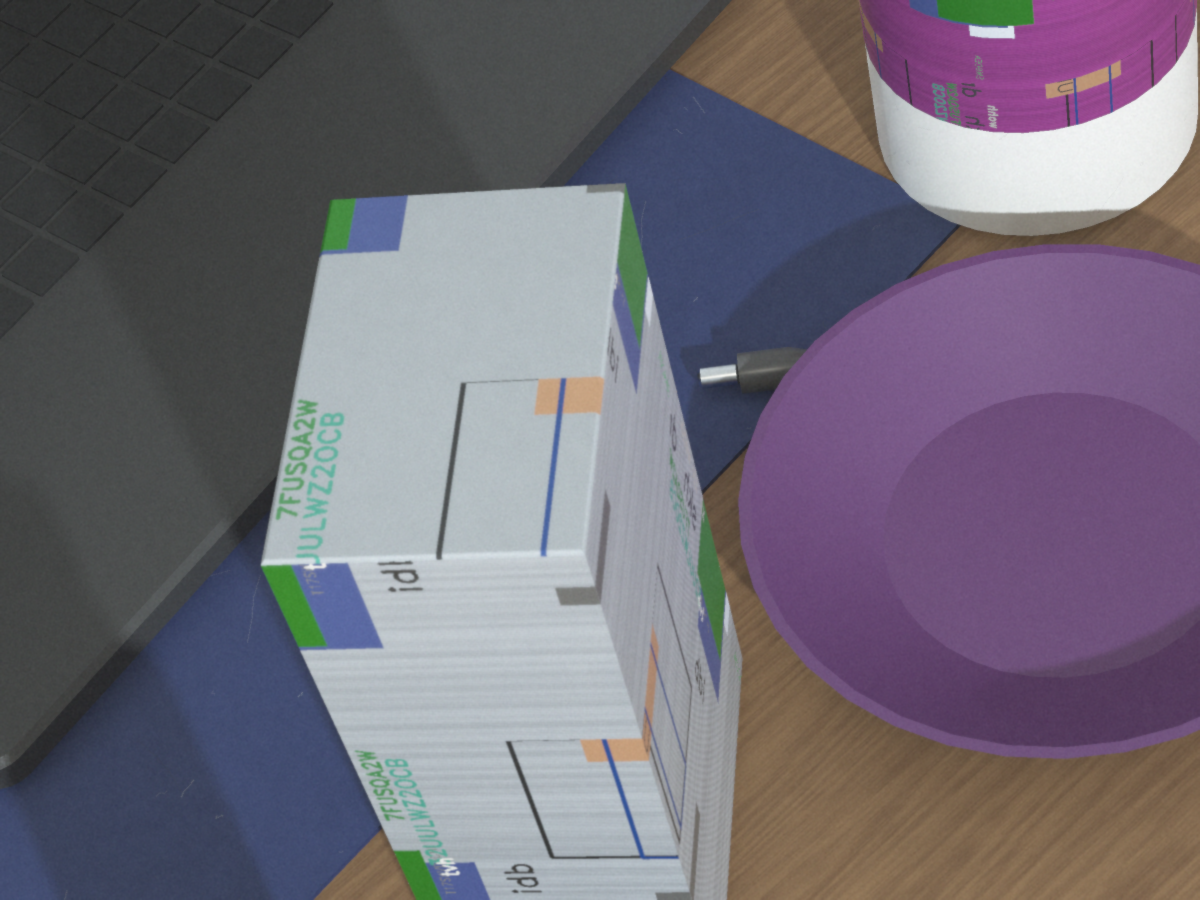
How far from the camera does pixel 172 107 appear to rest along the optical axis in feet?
2.75

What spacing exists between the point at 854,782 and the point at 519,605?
17.4cm

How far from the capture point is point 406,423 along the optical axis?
0.54 m

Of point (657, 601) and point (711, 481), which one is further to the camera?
point (711, 481)

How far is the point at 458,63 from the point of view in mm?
827

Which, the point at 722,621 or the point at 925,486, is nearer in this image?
the point at 722,621

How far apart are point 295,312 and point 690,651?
8.09 inches

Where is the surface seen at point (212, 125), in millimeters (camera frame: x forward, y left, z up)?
(829, 113, 94)

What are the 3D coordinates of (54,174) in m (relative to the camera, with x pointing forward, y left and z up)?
(0.828, 0.159, 0.080)

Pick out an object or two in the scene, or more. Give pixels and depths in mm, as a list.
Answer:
- plug (752, 370): 741 mm
- plate (995, 502): 711 mm

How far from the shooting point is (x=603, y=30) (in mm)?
825

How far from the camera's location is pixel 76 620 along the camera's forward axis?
2.384ft

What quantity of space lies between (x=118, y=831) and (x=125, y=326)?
0.508 ft

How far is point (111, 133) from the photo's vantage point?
0.83 meters

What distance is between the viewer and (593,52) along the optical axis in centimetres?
82.0

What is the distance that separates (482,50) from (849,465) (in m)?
0.19

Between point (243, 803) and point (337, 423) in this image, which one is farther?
point (243, 803)

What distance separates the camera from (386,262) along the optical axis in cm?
56.1
